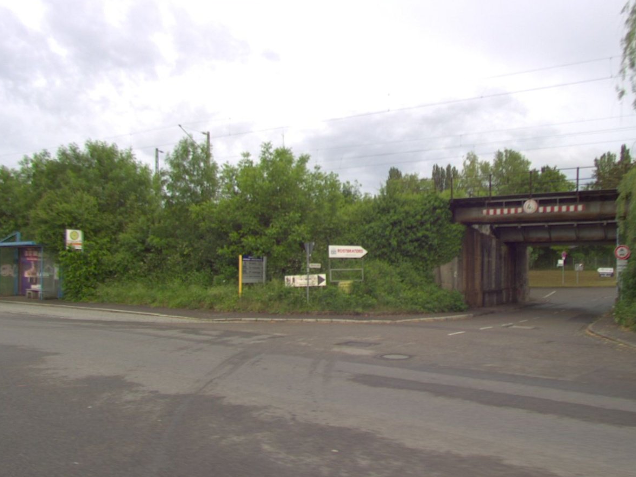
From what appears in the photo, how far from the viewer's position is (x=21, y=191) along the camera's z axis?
31605 mm

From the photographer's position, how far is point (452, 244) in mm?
26823

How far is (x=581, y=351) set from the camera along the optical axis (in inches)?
398

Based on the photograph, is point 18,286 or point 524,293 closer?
point 18,286

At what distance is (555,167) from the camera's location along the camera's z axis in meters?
67.4

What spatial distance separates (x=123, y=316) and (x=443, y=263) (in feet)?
50.2

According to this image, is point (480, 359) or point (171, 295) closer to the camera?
point (480, 359)

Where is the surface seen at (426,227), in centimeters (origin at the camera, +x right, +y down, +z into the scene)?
(538, -50, 2673)

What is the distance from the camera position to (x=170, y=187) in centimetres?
2470

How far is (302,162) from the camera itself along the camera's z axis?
73.9 ft

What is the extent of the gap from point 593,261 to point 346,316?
56490mm

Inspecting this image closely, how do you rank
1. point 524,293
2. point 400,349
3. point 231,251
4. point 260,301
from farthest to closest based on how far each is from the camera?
1. point 524,293
2. point 231,251
3. point 260,301
4. point 400,349

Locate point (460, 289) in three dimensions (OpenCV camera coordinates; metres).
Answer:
(7.19, 2.48, 26.88)

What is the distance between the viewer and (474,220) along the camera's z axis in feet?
91.0

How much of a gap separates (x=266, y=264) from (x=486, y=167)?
55.5 m

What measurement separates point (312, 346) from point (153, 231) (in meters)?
17.8

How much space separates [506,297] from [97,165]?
1064 inches

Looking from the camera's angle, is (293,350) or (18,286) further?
(18,286)

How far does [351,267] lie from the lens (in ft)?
81.4

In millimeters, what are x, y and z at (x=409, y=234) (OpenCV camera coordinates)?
(4542, -162, 26721)

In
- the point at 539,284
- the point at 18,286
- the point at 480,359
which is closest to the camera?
the point at 480,359

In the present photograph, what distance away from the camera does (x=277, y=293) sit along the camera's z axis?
68.0 ft

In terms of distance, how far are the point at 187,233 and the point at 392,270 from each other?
368 inches
